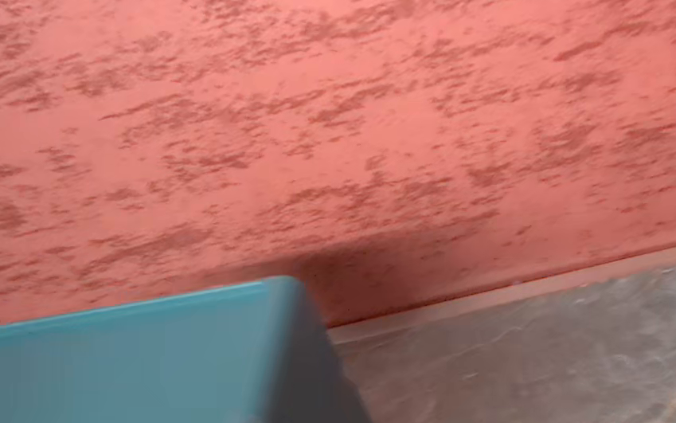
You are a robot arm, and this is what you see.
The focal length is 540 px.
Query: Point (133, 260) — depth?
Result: approx. 52.4cm
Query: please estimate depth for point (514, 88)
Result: approx. 40.6cm
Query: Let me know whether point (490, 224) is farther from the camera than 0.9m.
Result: no
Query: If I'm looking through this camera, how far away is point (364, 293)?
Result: approx. 53.8cm
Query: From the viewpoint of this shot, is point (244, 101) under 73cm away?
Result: yes
